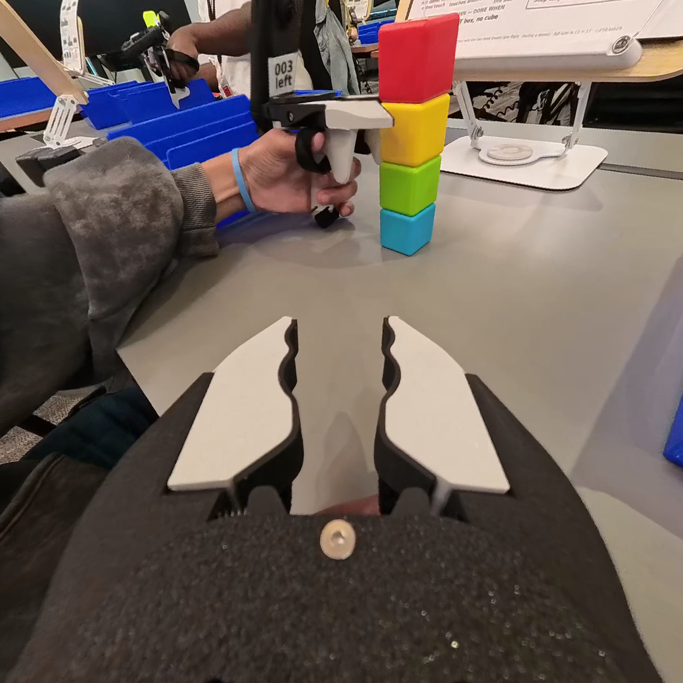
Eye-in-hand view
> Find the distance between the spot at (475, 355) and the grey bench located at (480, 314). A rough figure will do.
Close to 5 centimetres.
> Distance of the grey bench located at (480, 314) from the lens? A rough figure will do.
Estimated at 24 centimetres.
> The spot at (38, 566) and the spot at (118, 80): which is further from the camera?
The spot at (118, 80) is the farther one.
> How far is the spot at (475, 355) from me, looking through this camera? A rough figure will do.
Looks like 21 centimetres.
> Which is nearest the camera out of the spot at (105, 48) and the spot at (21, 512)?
Going with the spot at (21, 512).
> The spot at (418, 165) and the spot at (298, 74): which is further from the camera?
The spot at (298, 74).
